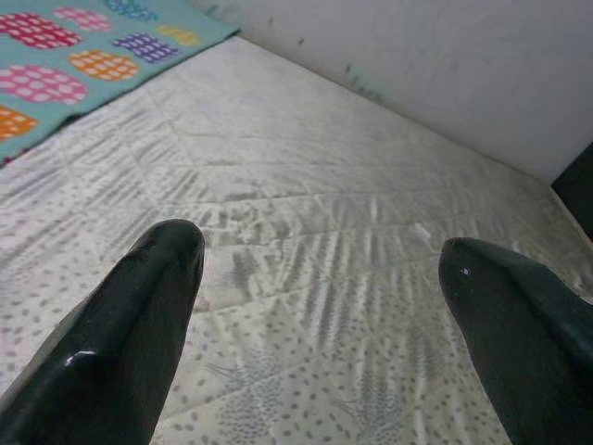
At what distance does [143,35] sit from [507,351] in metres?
1.08

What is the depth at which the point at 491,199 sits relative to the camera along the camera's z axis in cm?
104.0

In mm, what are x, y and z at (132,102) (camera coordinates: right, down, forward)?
(-319, -225, 709)

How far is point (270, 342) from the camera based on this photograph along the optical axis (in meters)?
0.44

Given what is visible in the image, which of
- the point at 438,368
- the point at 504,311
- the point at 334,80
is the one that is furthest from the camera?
the point at 334,80

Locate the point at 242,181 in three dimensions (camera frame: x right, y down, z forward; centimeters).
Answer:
(-10.2, -7.0, 65.8)

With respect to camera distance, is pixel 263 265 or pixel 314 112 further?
pixel 314 112

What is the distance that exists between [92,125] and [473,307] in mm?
675

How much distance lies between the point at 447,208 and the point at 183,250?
35.12 inches

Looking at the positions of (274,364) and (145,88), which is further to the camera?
(145,88)

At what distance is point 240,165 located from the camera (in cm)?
69.1

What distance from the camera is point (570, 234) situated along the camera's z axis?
107.7 centimetres

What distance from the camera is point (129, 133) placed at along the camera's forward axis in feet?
2.09

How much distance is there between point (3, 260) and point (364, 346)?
1.398 ft

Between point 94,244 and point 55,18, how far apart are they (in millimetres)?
672

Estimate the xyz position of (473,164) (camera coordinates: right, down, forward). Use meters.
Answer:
(0.544, -0.181, 1.194)

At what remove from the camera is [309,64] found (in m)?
1.28

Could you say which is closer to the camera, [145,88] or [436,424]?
[436,424]

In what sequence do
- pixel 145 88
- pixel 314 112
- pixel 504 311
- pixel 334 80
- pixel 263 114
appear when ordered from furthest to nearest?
pixel 334 80
pixel 314 112
pixel 263 114
pixel 145 88
pixel 504 311

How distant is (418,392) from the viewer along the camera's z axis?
47.2 cm

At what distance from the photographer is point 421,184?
3.059 ft

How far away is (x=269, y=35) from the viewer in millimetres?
1251

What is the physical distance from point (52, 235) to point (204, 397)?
261mm
